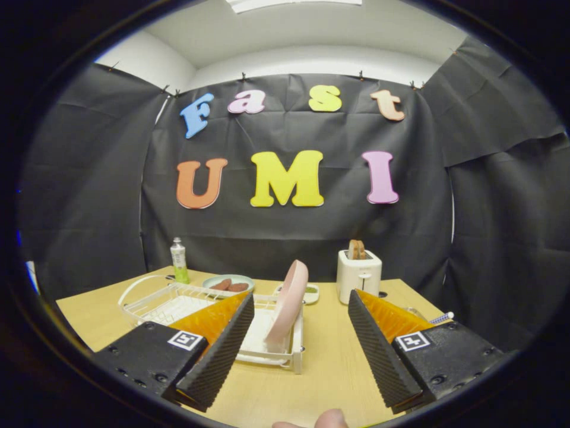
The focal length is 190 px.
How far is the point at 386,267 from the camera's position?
2.681 feet

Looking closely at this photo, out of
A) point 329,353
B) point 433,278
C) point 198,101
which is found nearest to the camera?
point 329,353

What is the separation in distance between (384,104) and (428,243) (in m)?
0.927

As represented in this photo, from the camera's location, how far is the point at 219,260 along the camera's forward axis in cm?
90.4

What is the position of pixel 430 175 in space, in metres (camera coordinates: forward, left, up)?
(0.768, -0.750, 0.244)

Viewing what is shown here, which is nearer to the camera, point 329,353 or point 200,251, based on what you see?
point 329,353

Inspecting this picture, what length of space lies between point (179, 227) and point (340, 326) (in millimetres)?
933

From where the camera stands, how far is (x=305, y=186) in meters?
0.879

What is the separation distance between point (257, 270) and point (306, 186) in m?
0.512

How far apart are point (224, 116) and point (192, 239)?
2.633 ft

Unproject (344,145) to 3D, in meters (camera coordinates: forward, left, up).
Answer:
(0.858, -0.286, 0.389)

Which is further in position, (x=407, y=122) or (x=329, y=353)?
(x=407, y=122)

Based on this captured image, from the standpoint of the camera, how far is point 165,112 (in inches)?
36.55

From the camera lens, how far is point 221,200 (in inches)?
36.12

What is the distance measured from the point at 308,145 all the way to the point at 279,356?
92.6 cm

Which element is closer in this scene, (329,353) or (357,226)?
(329,353)

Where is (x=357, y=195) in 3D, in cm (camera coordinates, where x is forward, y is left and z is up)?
(84.5, -33.7, 9.9)

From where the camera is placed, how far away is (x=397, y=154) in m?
0.809

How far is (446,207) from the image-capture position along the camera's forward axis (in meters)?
0.739

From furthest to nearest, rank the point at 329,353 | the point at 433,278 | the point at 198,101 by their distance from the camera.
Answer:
the point at 198,101, the point at 433,278, the point at 329,353

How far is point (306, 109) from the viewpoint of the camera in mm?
878

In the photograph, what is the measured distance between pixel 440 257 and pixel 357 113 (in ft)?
3.296

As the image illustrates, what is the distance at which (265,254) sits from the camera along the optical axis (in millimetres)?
879
